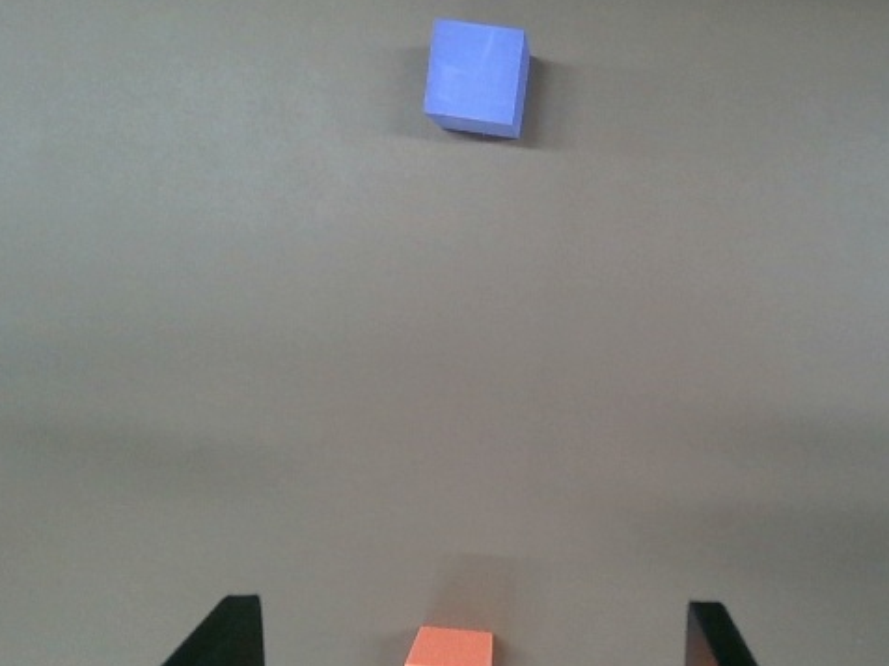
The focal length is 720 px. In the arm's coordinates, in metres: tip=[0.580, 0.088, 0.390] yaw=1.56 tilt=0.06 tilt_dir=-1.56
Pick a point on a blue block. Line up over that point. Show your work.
Blue block: pixel (476, 88)
Where the gripper would land: (541, 369)
Offset right in the image ≈ -0.039 m
Offset up in the image ≈ 0.195 m
Image right, in the arm's axes = (cos(yaw), sin(yaw)) = (cos(1.56), sin(1.56)) = (0.011, 1.000)
Image up, in the arm's axes = (-sin(yaw), cos(yaw)) = (-1.000, 0.011)
Move = offset right × image right + offset up × image up = -0.039 × (0.011, 1.000) + 0.195 × (-1.000, 0.011) = (-0.195, -0.037) m
New position = tip + move = (0.580, 0.088) + (-0.195, -0.037) = (0.385, 0.051) m
Distance to move = √((-0.195)² + (-0.037)²) = 0.198 m
Lined up before moving (within 0.02 m)? 0.198 ≥ 0.02, so no
